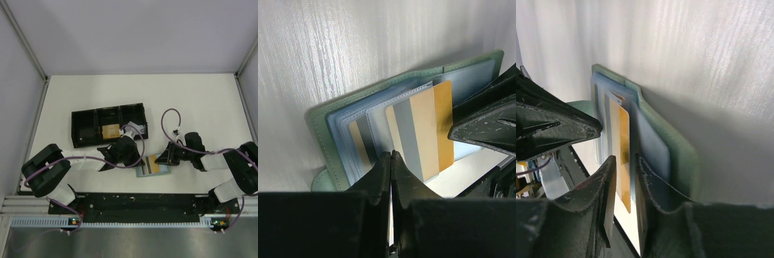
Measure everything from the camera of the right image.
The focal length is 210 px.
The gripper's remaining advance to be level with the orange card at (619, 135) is 2 cm.
